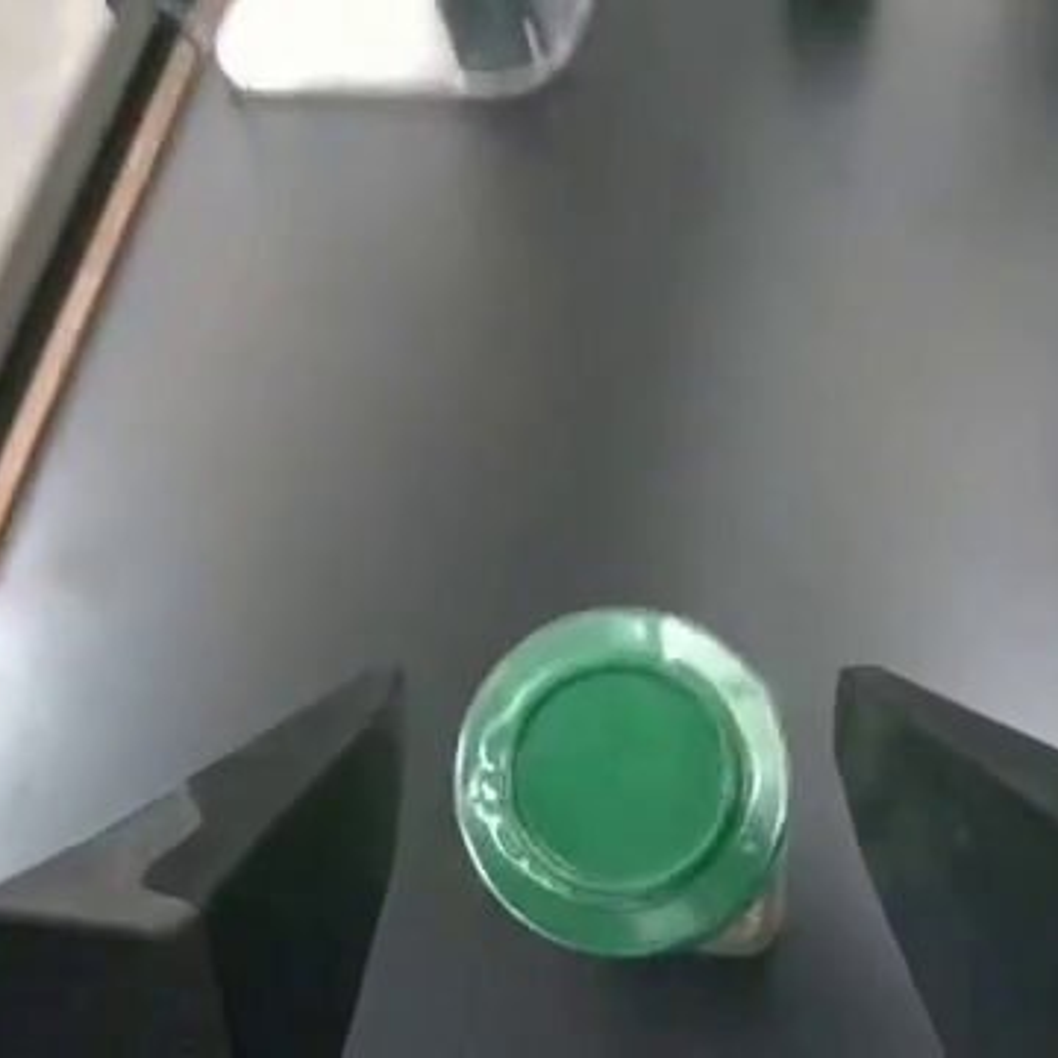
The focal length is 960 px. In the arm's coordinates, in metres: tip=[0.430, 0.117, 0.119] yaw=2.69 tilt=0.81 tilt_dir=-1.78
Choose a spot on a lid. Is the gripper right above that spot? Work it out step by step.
Lid: at (615, 780)
Spot straight below the gripper: (644, 732)
Offset right in the picture ≈ -0.004 m
Offset up in the picture ≈ -0.006 m
Picture right, in the arm's axes = (cos(yaw), sin(yaw)) = (cos(2.69), sin(2.69)) = (-0.900, 0.436)
Picture up, in the arm's axes = (-sin(yaw), cos(yaw)) = (-0.436, -0.900)
Move = offset right × picture right + offset up × picture up = -0.004 × (-0.900, 0.436) + (-0.006) × (-0.436, -0.900) = (0.006, 0.004) m
Target = tip + move = (0.430, 0.117) + (0.006, 0.004) = (0.436, 0.121) m
Length of the move = √(0.006² + 0.004²) = 0.007 m
Lined up (within 0.02 m)? 0.007 < 0.02, so yes
